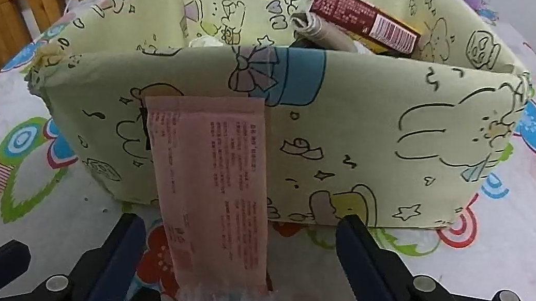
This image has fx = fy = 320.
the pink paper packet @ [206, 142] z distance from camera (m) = 0.104
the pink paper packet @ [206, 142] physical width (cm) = 3.8
